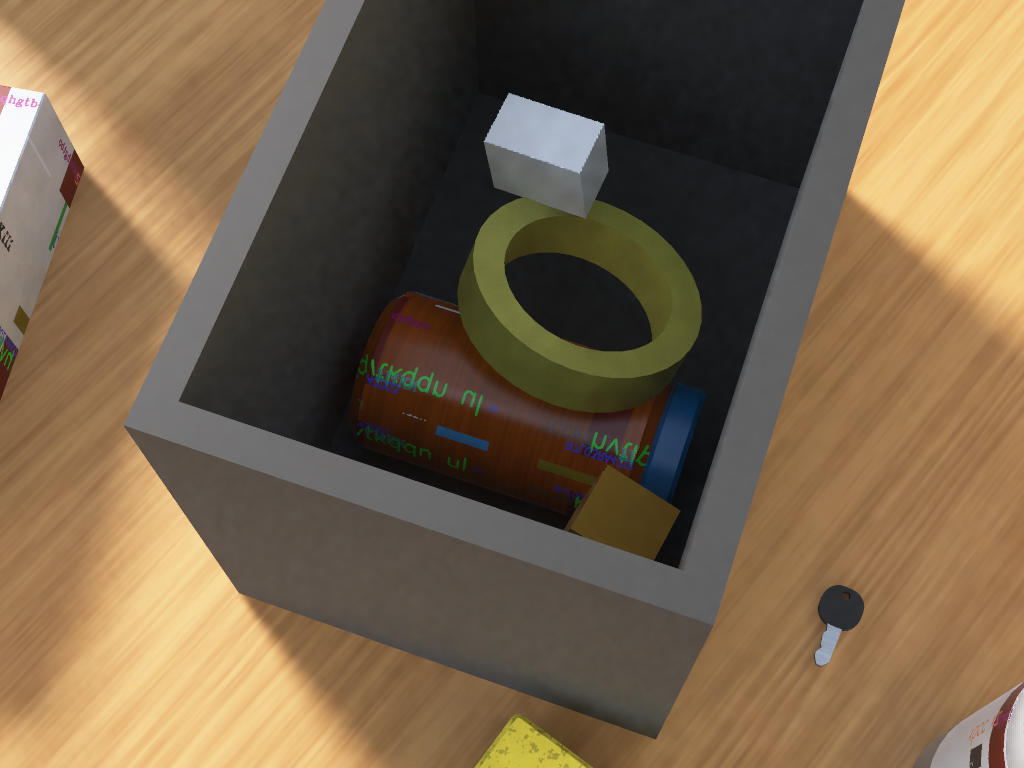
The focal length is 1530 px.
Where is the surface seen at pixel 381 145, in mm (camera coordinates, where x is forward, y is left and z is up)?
(646, 55, 101)

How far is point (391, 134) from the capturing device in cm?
65.6

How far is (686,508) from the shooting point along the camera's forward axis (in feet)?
2.339

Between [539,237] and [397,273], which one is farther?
[397,273]

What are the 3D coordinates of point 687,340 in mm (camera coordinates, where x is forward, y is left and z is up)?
(648, -74, 18)

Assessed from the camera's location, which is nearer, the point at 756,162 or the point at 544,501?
the point at 544,501

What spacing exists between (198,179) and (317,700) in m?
0.275

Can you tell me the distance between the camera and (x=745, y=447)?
49.4 centimetres

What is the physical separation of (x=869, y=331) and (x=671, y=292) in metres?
0.137

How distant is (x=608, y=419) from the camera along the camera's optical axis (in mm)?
650

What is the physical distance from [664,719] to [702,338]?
0.655 ft

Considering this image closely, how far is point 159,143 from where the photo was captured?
2.597 feet

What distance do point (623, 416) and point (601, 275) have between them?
127 mm

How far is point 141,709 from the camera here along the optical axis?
68.3 cm

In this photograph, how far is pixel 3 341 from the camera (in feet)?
2.389

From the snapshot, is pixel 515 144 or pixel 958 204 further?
pixel 958 204

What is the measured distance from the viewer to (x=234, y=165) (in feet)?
2.580
